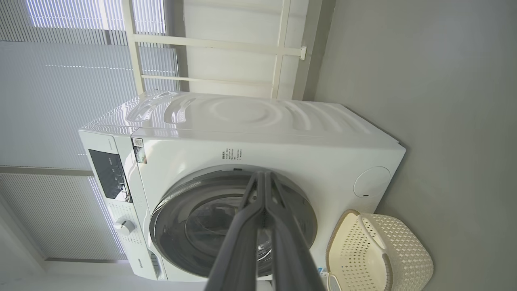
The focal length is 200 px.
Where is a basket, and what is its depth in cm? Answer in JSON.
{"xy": [392, 263], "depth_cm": 38.4}
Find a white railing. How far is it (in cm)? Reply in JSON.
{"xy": [279, 51], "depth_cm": 105.6}
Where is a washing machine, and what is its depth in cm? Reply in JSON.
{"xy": [178, 146], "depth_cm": 43.8}
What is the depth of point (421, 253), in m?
0.416
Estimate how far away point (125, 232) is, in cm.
54.6
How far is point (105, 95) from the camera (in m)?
1.122
